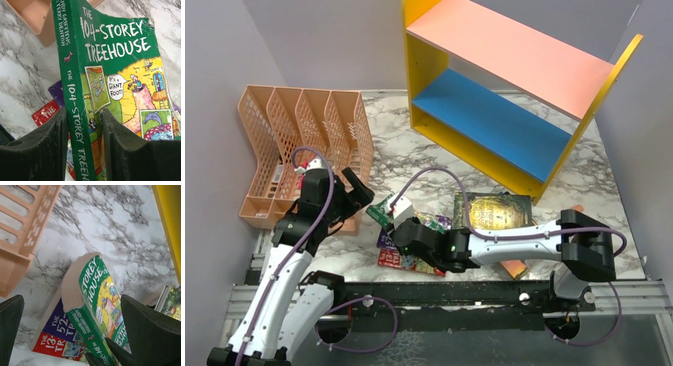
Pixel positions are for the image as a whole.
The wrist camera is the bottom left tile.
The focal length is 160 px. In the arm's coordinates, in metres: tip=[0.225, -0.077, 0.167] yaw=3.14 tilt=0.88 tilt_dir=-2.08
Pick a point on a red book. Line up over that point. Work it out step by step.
Red book: at (50, 347)
Where the gripper would land: (28, 278)
Offset right in the image ≈ 0.030 m
Offset up in the image ≈ -0.130 m
Image right, in the arm's axes = (cos(yaw), sin(yaw)) = (cos(3.14), sin(3.14)) = (-1.000, 0.002)
Image up, in the arm's axes = (-sin(yaw), cos(yaw)) = (-0.002, -1.000)
Move = offset right · image right + offset up · image up = 0.030 · (-1.000, 0.002) + (-0.130) · (-0.002, -1.000) = (-0.030, 0.130) m
Target = tip + move = (0.225, -0.077) + (-0.030, 0.130) = (0.195, 0.053) m
Length of the move = √((-0.030)² + 0.130²) = 0.133 m
Already lined up (within 0.02 m)? 0.133 ≥ 0.02, so no
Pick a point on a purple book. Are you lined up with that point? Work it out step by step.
Purple book: at (59, 322)
Where the gripper would land: (28, 278)
Offset right in the image ≈ 0.038 m
Offset up in the image ≈ -0.074 m
Image right, in the arm's axes = (cos(yaw), sin(yaw)) = (cos(3.14), sin(3.14)) = (-1.000, 0.002)
Image up, in the arm's axes = (-sin(yaw), cos(yaw)) = (-0.002, -1.000)
Move = offset right · image right + offset up · image up = 0.038 · (-1.000, 0.002) + (-0.074) · (-0.002, -1.000) = (-0.038, 0.074) m
Target = tip + move = (0.225, -0.077) + (-0.038, 0.074) = (0.187, -0.003) m
Length of the move = √((-0.038)² + 0.074²) = 0.083 m
Lined up (within 0.02 m)? 0.083 ≥ 0.02, so no
